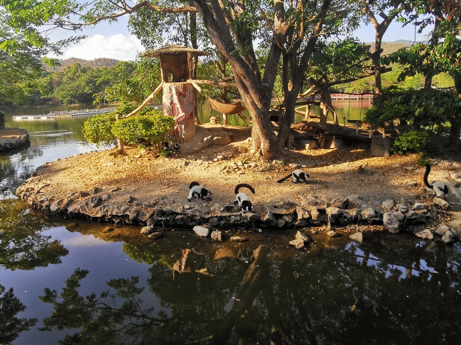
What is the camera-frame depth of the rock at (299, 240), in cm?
580.1
